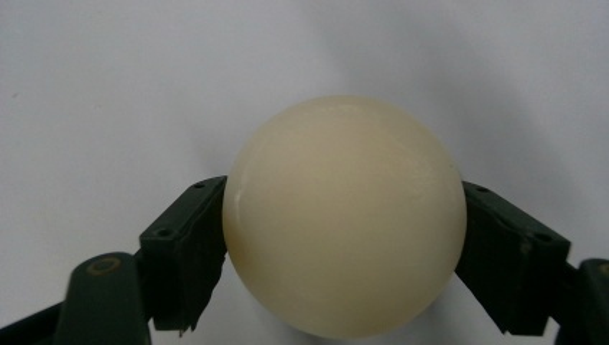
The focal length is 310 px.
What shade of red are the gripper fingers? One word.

Black

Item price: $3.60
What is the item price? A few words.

$3.60

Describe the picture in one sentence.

Two dark gripper fingers hold a smooth, round cream-coloured object in front of a plain pale surface.

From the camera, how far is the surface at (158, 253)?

6.4 cm

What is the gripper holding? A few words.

A smooth, round cream-coloured object

